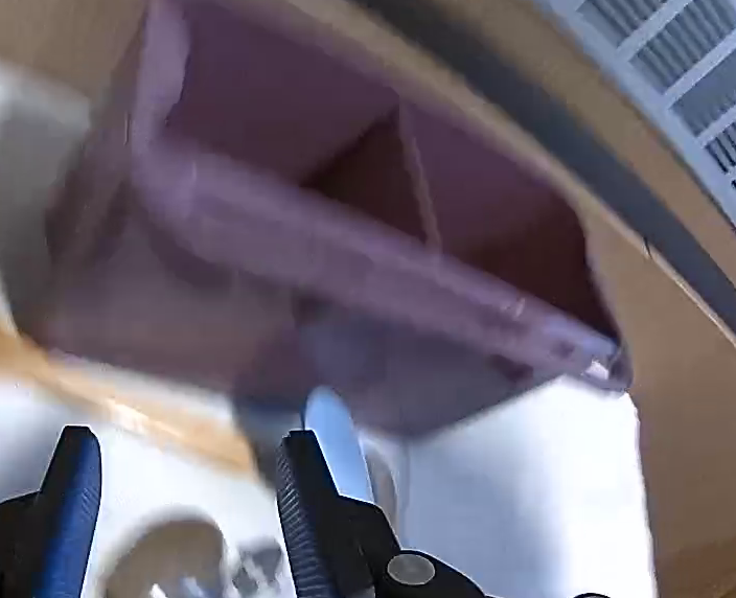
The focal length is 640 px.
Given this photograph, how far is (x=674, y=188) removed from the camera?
304 mm

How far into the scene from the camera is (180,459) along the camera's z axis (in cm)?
20.1

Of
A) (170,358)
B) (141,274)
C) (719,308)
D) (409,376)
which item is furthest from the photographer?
(719,308)

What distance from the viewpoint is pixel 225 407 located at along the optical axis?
0.216 meters

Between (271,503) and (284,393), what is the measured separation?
0.042m

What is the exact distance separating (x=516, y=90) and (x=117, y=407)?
20.2cm

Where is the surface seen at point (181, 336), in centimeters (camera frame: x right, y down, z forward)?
(-5.0, 1.0, 16.8)

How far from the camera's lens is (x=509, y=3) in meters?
0.225

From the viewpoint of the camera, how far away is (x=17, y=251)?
192 millimetres

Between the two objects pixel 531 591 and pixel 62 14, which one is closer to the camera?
pixel 62 14

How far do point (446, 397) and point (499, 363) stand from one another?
32 mm

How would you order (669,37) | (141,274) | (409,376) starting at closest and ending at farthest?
(141,274)
(409,376)
(669,37)

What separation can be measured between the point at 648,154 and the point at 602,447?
7.95 inches

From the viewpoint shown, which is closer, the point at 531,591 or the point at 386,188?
the point at 386,188

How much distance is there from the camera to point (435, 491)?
27.7cm

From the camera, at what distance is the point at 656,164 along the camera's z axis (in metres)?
0.292

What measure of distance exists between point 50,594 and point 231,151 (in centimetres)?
15.9

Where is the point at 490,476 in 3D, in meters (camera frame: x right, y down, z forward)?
(0.064, 0.086, 0.308)

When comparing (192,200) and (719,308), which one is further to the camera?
(719,308)

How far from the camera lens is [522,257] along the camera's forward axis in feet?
0.855

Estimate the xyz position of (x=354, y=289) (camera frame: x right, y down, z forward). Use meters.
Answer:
(-0.003, -0.002, 0.136)

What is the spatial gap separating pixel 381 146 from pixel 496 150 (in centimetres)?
4.8

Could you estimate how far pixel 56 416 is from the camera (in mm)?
178
